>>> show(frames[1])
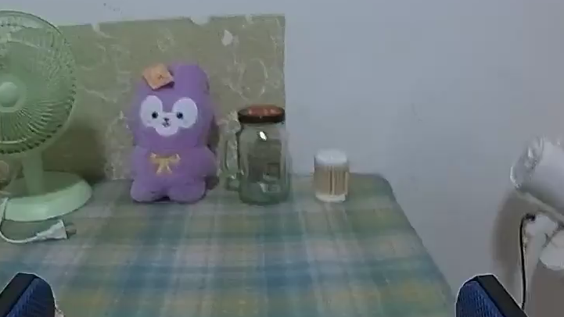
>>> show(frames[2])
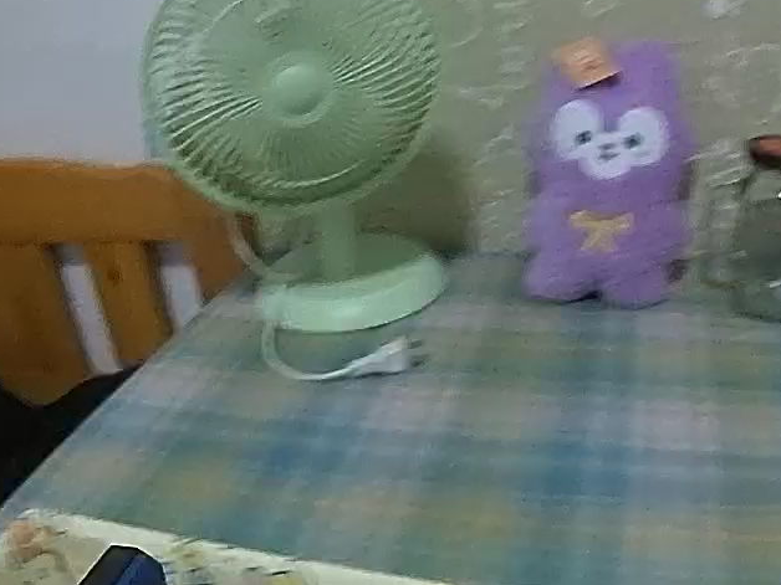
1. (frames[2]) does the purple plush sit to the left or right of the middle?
right
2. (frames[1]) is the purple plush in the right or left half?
left
